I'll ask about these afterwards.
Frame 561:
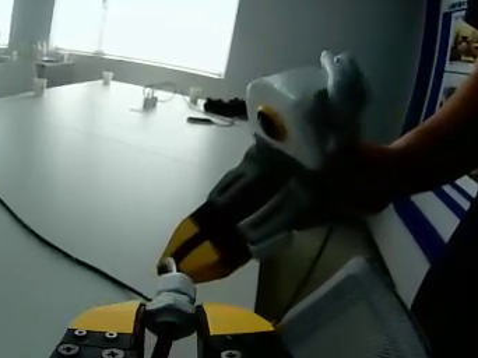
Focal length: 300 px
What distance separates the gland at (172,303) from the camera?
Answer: roughly 0.10 m
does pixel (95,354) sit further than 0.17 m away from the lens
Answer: no
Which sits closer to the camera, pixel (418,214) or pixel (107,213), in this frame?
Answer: pixel (107,213)
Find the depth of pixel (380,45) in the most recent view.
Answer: roughly 2.00 m
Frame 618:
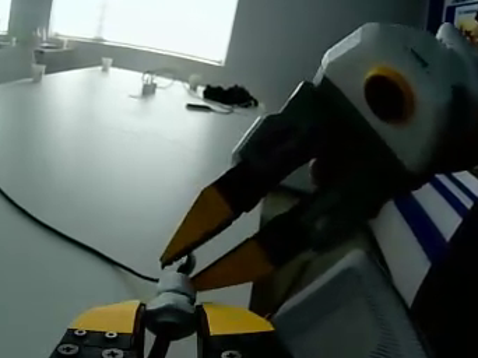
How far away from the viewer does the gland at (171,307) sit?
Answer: roughly 0.11 m
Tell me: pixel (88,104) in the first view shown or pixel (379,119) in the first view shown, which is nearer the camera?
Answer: pixel (88,104) in the first view shown
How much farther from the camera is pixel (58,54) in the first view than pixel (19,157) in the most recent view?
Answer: 1.87 m
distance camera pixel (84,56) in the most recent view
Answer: roughly 2.37 m
